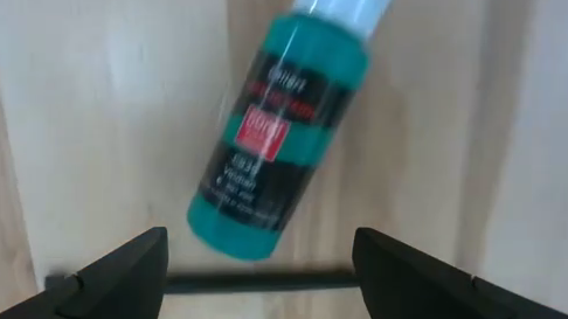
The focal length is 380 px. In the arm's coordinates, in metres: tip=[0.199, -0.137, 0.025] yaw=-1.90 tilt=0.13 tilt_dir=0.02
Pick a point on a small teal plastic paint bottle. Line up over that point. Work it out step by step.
Small teal plastic paint bottle: pixel (279, 150)
Where the gripper would land: (268, 227)
Error right in the picture ≈ 0.003 m
Error up in the picture ≈ 0.024 m
Picture right, in the arm's axes = (cos(yaw), sin(yaw)) = (cos(-1.90), sin(-1.90)) = (-0.323, -0.946)
Picture up, in the arm's axes = (-sin(yaw), cos(yaw)) = (0.946, -0.323)
Move = error right × picture right + error up × picture up = 0.003 × (-0.323, -0.946) + 0.024 × (0.946, -0.323) = (0.022, -0.011) m
Goal = tip + move = (0.199, -0.137) + (0.022, -0.011) = (0.221, -0.148) m
Length of the move = √(0.022² + (-0.011)²) = 0.025 m
Lined up before moving (within 0.02 m)? 0.025 ≥ 0.02, so no
